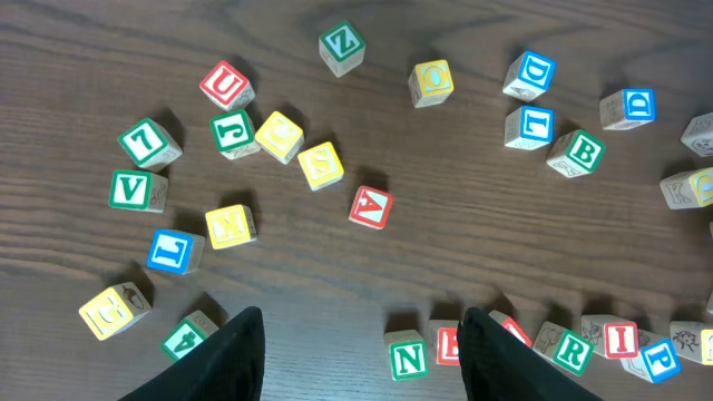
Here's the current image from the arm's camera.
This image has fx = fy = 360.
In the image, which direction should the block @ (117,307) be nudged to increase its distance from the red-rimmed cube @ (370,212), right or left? left
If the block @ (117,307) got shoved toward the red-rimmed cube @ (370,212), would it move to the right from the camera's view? yes
